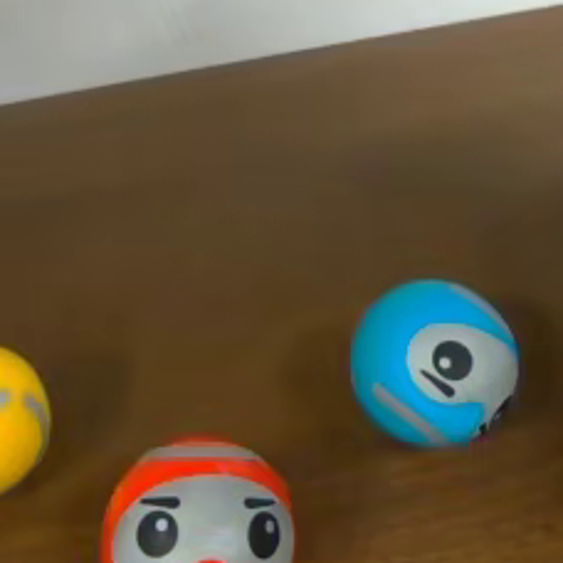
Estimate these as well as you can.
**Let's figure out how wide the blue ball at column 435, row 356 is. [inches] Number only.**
2.2

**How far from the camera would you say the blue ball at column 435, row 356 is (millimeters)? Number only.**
263

